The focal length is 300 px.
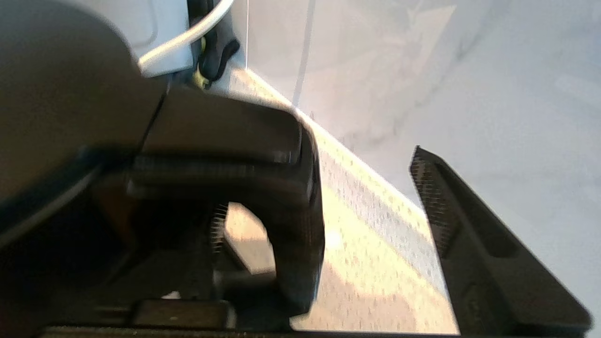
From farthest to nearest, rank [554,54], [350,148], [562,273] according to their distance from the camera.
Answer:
[350,148] → [562,273] → [554,54]

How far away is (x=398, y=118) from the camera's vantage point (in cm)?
24.4

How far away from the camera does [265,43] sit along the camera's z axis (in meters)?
0.346

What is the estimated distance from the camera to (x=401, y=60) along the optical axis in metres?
0.223

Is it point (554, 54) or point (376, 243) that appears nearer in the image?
point (554, 54)

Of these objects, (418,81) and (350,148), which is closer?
(418,81)

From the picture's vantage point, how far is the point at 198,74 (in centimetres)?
41.4

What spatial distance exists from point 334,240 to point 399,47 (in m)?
0.165

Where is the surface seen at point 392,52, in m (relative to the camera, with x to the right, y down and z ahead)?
(0.070, -0.089, 0.225)

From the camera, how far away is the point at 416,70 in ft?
0.709

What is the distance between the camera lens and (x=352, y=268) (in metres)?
0.249

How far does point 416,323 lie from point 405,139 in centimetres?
14.4

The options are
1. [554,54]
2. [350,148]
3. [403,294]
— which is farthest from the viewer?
[350,148]

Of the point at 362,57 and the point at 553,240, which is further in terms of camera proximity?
the point at 362,57

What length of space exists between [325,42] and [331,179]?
13.0 centimetres

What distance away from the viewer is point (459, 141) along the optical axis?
0.690 ft

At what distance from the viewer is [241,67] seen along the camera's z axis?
0.402 meters

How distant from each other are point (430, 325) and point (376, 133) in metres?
0.160

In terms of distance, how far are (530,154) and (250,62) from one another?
31.6 cm

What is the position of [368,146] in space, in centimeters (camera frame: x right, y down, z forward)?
(6.4, -2.2, 28.0)

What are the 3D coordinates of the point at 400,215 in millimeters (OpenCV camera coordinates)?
(90, 40, 268)

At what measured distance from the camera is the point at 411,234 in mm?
260
